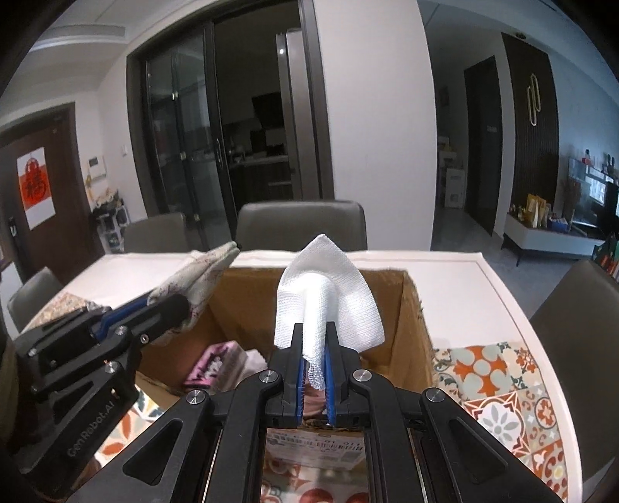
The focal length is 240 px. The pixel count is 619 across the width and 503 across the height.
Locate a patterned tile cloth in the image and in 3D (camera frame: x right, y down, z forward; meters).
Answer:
(499,387), at (0.244, 0.158, 0.210)

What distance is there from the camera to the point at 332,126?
1.10 meters

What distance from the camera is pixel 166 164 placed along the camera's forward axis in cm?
149.9

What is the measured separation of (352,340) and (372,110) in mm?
1262

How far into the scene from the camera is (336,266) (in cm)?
13.8

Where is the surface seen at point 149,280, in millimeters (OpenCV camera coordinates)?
(-454, 37, 548)

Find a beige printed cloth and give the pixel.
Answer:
[201,271]

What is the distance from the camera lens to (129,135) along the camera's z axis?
1265mm

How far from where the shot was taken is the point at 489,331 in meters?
0.30

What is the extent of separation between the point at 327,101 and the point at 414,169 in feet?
1.93

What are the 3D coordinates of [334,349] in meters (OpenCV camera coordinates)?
(0.009, 0.036, 0.098)

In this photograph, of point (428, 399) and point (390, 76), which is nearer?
point (428, 399)

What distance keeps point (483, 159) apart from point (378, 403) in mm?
3210

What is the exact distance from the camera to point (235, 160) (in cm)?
334.8

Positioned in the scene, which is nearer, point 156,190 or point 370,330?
point 370,330

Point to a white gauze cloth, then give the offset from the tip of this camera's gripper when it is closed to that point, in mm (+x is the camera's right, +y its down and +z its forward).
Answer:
(329, 298), offset (8, -19, -1)

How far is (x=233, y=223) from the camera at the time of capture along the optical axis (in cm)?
163.4

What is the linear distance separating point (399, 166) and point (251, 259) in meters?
0.99

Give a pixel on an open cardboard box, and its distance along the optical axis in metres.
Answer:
(248, 302), 0.257 metres

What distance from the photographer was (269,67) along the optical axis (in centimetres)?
246.3

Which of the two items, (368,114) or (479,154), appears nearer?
(368,114)
